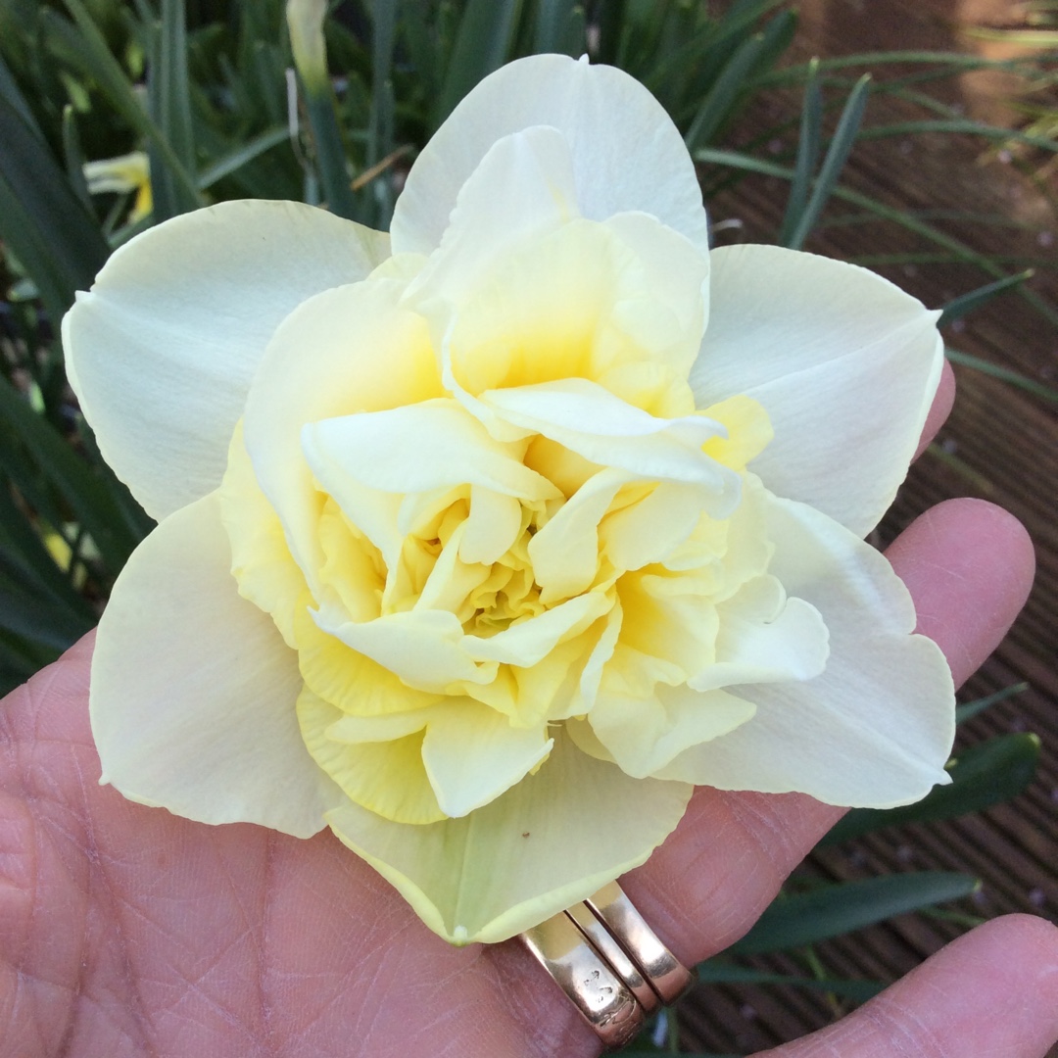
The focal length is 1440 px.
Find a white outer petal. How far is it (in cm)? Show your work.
Pixel: (520, 845)
Endpoints: (384, 877), (686, 804)
Size in the image = √((686 - 384)² + (877 - 804)²) = 311 px
Physical size ≈ 3.5 cm
Distance from the camera = focal length × physical size / size in the image = 1440 × 3.5 / 311 = 16.2 cm
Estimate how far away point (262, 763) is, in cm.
16.2
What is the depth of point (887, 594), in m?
0.165
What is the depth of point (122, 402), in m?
0.159
